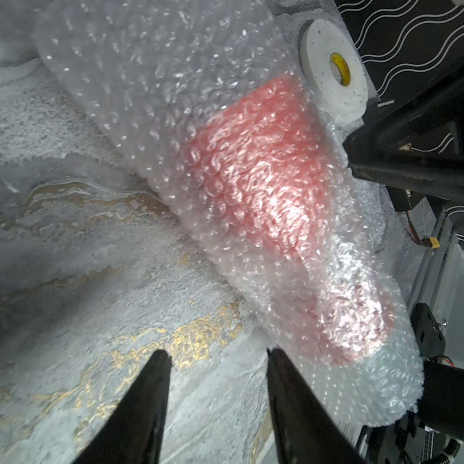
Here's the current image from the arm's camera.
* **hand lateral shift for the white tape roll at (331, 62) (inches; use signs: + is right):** +5.4
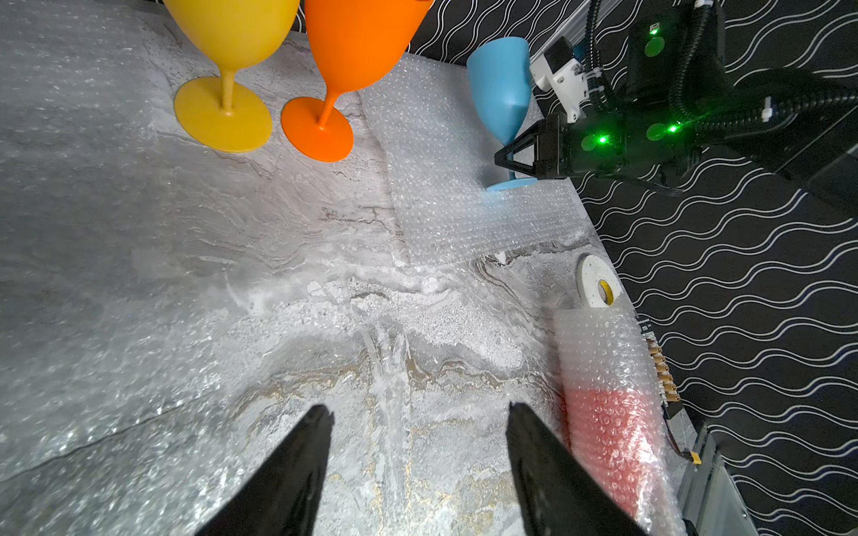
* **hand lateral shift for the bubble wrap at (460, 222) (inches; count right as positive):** +1.9
